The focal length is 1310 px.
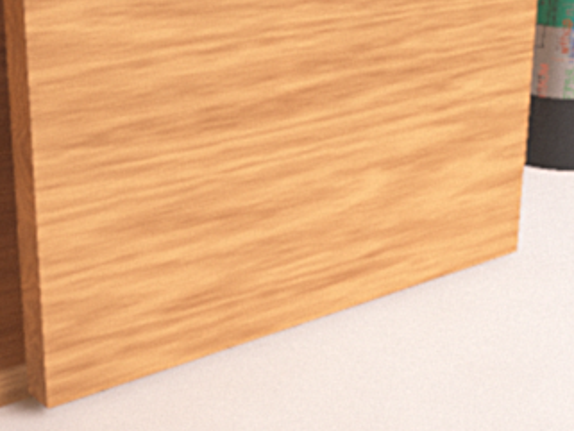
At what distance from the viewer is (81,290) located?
43.9 cm

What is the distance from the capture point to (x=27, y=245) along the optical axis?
42.9cm

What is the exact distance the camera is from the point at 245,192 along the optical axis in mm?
470

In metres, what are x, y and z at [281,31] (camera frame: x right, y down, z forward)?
(-0.002, -0.065, 0.458)

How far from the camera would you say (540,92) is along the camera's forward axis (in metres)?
0.673

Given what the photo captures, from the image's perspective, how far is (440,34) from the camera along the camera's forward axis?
50.7 cm

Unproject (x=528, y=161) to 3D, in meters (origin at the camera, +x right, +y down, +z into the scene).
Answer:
(0.128, -0.028, 0.690)

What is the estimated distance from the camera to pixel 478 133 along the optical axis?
0.538 metres

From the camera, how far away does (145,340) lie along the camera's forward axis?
46.2cm

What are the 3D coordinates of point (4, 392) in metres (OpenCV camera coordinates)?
(-0.097, 0.060, 0.450)

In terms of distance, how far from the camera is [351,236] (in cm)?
51.0

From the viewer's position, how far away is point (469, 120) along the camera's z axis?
0.532 meters
